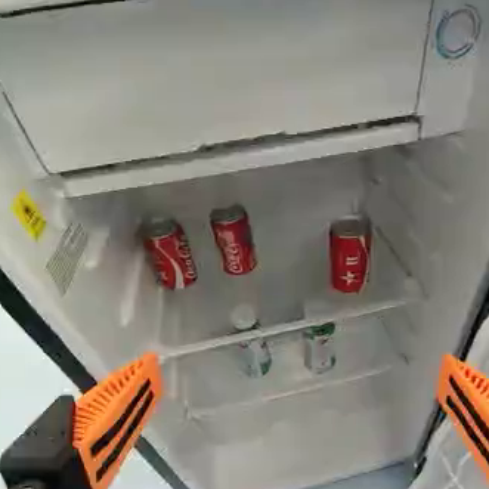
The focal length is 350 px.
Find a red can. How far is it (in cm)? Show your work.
Location: (349, 241)
Opposite edges: (350, 217), (350, 291)
Size in the image = 291 − 217 = 74 px
Actual size ≈ 10.6 cm
Distance from the camera = focal length × actual size / size in the image = 350 × 10.6 / 74 = 50.1 cm
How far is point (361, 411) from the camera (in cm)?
76.9
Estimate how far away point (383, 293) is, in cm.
57.2
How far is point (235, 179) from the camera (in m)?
0.618
